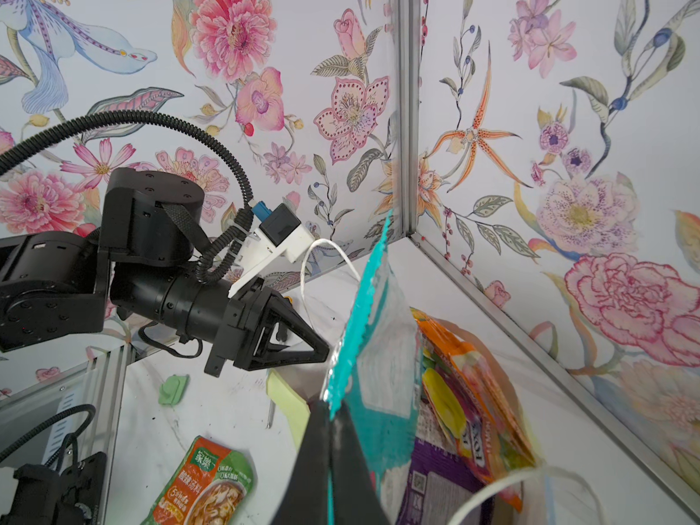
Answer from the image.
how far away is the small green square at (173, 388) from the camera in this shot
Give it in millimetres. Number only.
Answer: 549
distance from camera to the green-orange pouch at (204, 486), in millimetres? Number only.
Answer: 440
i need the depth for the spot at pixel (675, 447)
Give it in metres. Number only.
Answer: 0.421
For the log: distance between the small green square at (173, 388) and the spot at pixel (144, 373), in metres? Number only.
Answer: 0.096
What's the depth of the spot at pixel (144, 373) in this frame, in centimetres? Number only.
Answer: 58.7
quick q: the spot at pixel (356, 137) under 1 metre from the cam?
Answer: Yes.
